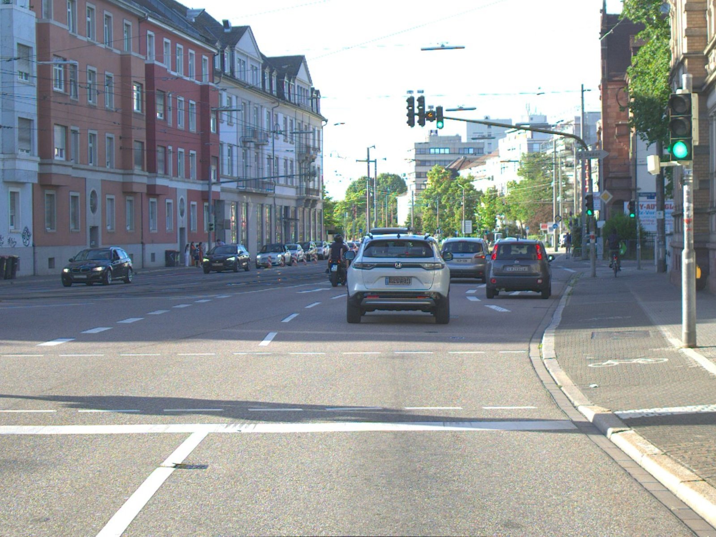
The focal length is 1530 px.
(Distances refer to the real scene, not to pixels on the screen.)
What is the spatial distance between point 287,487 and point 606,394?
6152 millimetres

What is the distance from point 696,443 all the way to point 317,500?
335cm

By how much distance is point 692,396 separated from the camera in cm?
1384

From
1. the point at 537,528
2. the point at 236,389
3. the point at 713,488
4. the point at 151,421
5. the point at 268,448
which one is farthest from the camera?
the point at 236,389

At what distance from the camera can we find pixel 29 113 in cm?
6964

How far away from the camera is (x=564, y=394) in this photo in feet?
49.2

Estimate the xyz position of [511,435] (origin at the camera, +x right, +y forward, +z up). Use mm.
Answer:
(1183, 11794, -1273)

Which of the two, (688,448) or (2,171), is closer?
(688,448)

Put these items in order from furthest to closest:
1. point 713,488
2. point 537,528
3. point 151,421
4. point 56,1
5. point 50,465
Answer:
1. point 56,1
2. point 151,421
3. point 50,465
4. point 713,488
5. point 537,528

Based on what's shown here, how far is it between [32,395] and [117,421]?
75.3 inches

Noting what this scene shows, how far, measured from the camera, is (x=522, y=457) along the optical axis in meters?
10.8

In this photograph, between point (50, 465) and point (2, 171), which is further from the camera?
point (2, 171)

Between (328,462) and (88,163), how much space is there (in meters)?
70.4

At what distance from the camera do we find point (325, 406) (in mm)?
13576

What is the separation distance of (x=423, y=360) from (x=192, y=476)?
351 inches

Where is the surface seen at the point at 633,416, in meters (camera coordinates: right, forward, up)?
(2.23, 12.42, -1.19)

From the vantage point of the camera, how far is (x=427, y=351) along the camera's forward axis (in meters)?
19.8

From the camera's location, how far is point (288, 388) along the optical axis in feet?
49.4

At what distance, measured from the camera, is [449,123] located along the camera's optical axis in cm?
5765

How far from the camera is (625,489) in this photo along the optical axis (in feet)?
30.8

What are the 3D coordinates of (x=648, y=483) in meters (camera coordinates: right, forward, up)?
(1.83, 9.65, -1.35)

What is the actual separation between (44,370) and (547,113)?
50.1m

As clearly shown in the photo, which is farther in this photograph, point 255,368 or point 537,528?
point 255,368
